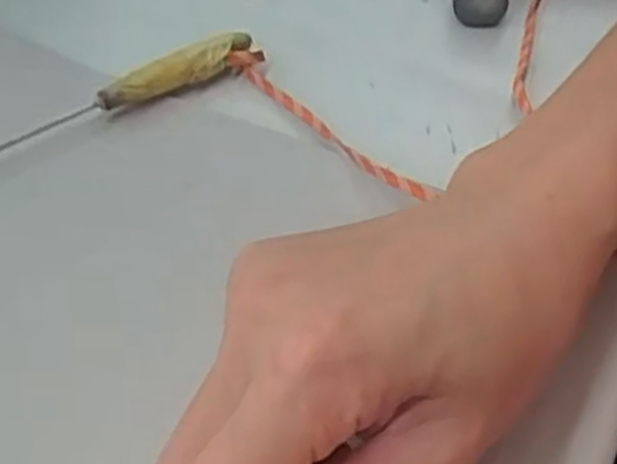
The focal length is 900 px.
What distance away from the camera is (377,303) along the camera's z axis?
0.203 meters

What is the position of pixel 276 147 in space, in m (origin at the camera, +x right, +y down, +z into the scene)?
(-0.012, -0.032, 0.346)

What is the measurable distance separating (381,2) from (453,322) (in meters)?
0.240

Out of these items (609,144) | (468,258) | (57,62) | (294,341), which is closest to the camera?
(294,341)

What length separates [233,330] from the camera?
0.209 metres

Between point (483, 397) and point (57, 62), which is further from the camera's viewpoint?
point (57, 62)

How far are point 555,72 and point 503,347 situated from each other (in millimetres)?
212

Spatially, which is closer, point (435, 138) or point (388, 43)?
point (435, 138)

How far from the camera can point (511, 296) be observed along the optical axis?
0.212 meters

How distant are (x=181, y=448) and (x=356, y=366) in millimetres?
47

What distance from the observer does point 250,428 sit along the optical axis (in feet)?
0.617

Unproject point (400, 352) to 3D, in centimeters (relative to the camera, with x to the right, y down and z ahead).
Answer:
(2.0, 2.6, 19.5)

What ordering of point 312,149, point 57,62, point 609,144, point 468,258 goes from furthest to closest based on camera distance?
point 57,62 → point 312,149 → point 609,144 → point 468,258

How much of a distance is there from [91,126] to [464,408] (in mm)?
202

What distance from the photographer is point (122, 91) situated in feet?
1.158

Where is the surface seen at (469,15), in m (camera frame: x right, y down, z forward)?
(0.071, -0.095, 0.396)

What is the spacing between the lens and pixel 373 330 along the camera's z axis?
19.6 centimetres

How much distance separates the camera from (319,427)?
0.189m

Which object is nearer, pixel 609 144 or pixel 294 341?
pixel 294 341

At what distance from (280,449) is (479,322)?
5.5cm

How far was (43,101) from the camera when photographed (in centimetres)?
39.9

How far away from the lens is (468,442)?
0.207 meters

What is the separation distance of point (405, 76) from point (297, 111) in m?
0.053
